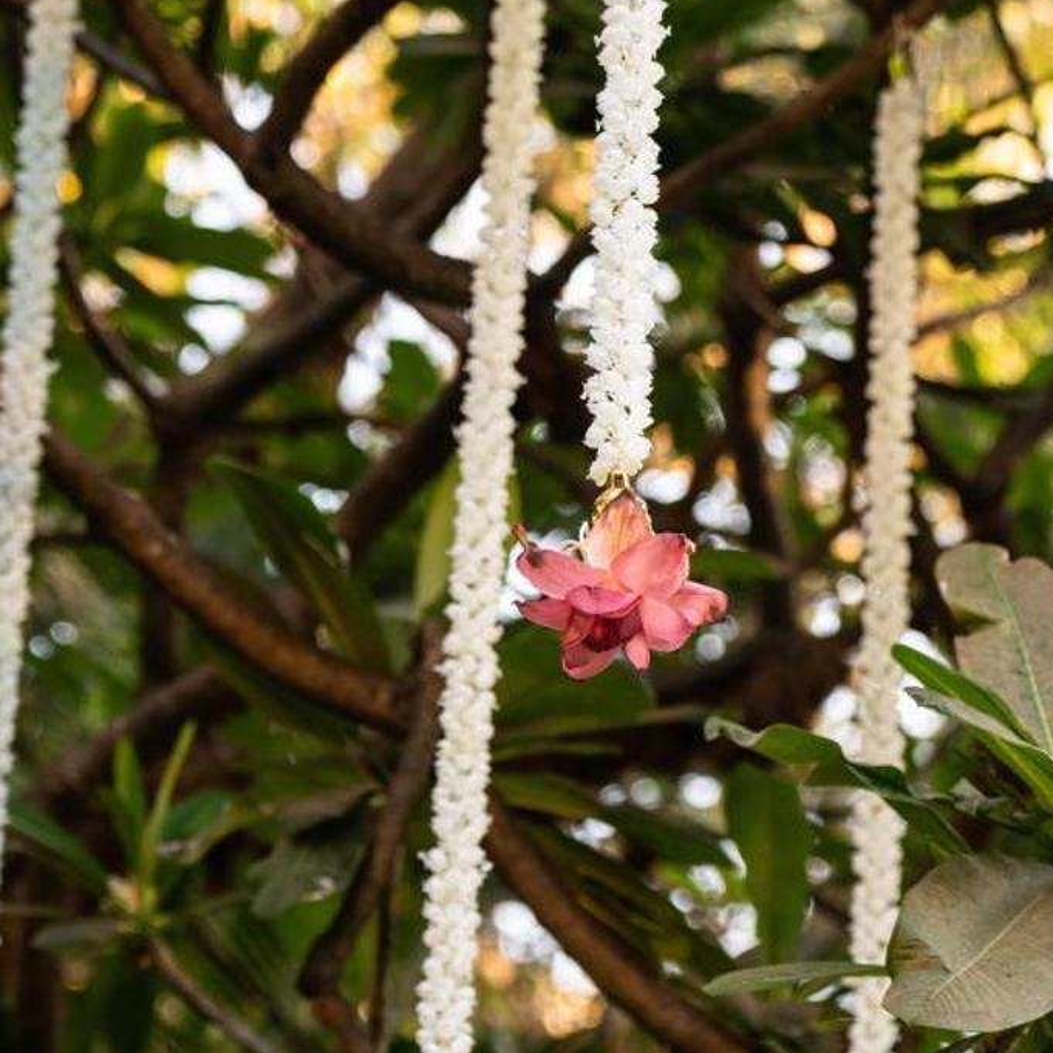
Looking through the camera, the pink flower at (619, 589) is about 1.80 m away.
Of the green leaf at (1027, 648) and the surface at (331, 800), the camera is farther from the surface at (331, 800).
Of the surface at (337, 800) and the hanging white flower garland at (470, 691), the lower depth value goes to the hanging white flower garland at (470, 691).
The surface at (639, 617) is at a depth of 1.81 m.
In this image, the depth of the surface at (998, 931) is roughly 1.92 m.
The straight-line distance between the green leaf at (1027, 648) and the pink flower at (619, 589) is 0.32 m.
